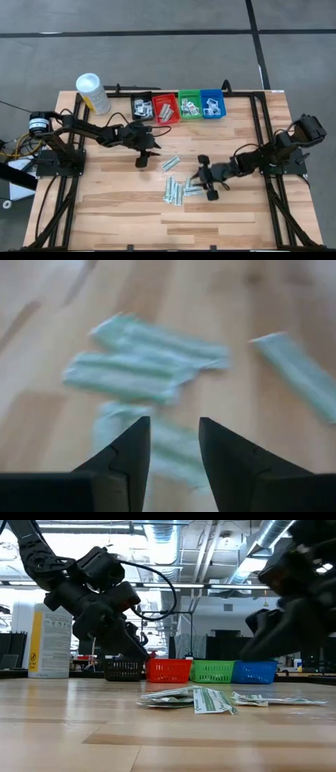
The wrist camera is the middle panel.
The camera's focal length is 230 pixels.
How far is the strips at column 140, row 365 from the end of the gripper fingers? 3 inches
